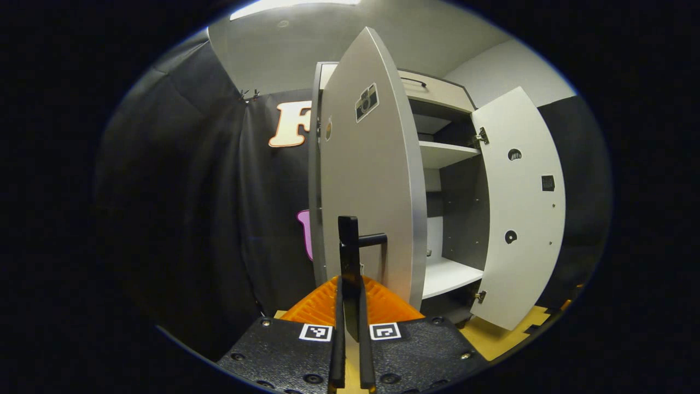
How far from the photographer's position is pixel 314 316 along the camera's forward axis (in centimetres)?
7.0

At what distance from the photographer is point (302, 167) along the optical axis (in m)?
0.243

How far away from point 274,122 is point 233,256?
0.247 meters

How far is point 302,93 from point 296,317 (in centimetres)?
33.9

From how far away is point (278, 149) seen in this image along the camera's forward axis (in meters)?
0.240

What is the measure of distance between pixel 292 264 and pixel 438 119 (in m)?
0.302

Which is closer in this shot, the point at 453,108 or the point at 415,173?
the point at 415,173

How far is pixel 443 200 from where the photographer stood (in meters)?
0.223

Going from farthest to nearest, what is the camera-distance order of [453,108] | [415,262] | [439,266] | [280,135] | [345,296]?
[280,135] > [439,266] > [453,108] > [345,296] > [415,262]

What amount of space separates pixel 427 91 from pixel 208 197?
28.4 cm

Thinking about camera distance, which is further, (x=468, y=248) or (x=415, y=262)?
(x=468, y=248)

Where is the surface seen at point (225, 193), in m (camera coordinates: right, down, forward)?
(-0.173, -0.010, 0.200)

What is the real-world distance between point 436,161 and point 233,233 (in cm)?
29.3

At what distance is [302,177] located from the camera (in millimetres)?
243

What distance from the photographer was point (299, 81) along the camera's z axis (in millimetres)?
241

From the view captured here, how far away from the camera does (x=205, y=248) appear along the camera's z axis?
155 mm

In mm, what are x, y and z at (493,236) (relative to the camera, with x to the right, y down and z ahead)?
(141, 41, 125)

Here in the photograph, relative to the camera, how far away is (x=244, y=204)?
23.2 cm

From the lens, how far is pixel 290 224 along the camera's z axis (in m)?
0.241

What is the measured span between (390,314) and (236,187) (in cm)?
26.2

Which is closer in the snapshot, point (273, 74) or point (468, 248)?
point (468, 248)

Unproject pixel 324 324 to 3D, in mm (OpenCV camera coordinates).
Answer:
(-12, 68, 63)

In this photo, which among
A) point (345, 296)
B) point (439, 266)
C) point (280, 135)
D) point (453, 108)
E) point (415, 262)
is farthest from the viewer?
point (280, 135)
